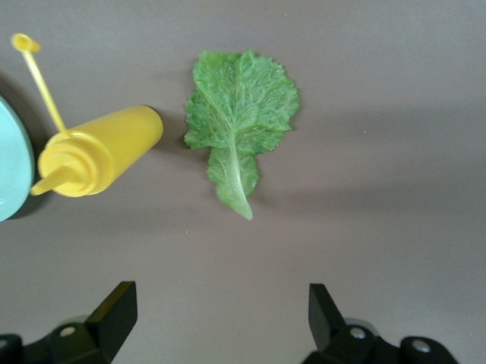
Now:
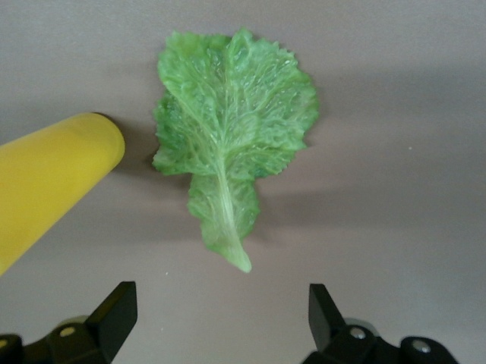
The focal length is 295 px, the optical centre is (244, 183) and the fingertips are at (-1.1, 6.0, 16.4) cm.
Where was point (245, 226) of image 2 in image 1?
[249, 187]
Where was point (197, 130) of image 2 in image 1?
[215, 117]
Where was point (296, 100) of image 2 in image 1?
[284, 96]
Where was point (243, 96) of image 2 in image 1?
[248, 93]
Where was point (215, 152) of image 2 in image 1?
[228, 131]
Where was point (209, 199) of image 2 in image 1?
[223, 166]
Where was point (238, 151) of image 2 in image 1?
[244, 131]
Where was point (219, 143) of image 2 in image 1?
[231, 125]
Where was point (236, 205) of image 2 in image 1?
[242, 171]
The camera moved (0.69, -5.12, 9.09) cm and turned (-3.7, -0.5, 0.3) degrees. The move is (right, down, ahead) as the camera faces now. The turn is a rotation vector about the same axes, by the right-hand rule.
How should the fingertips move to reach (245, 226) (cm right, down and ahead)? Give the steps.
Match in image 1: (249, 187)
Lens distortion: small
Corrected for the turn = (249, 187) rotated by (3.7, 0.5, -0.3) degrees = (252, 168)
Disparity in y = 168 - 226 = -58 px
Pixels from centre = 168 - 183 = -15 px
Depth = (focal length * move down - pixels from centre * move ahead) / disparity = (295 * (-5.12) - (-15) * 9.09) / (-58) = (-1510.4 - (-136.35)) / (-58) = -1374.05 / (-58) = 23.7 cm
Right of the camera = (x - centre x) * depth / focal length = (245 - 244) * 23.7 / 295 = 0.1 cm
Down from the camera = (y - centre y) * depth / focal length = (226 - 183) * 23.7 / 295 = 3.5 cm
Offset = (right, down, depth) - fingertips = (0.1, 3.5, 23.7) - (-1.1, 6.0, 16.4) = (1.2, -2.5, 7.3) cm
Would closing now pinch that exact spot? no
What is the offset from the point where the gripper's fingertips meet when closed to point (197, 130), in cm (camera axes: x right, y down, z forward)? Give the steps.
Match in image 1: (215, 117)
Lens distortion: small
Corrected for the turn = (215, 117) rotated by (3.7, 0.5, -0.3) degrees = (217, 97)
Disparity in y = 97 - 130 = -33 px
Pixels from centre = 97 - 183 = -86 px
Depth = (focal length * move down - pixels from centre * move ahead) / disparity = (295 * (-5.12) - (-86) * 9.09) / (-33) = (-1510.4 - (-781.74)) / (-33) = -728.66 / (-33) = 22.1 cm
Right of the camera = (x - centre x) * depth / focal length = (197 - 244) * 22.1 / 295 = -3.5 cm
Down from the camera = (y - centre y) * depth / focal length = (130 - 183) * 22.1 / 295 = -4.0 cm
Offset = (right, down, depth) - fingertips = (-3.5, -4.0, 22.1) - (-1.1, 6.0, 16.4) = (-2.4, -10.0, 5.7) cm
Would closing now pinch that exact spot? no
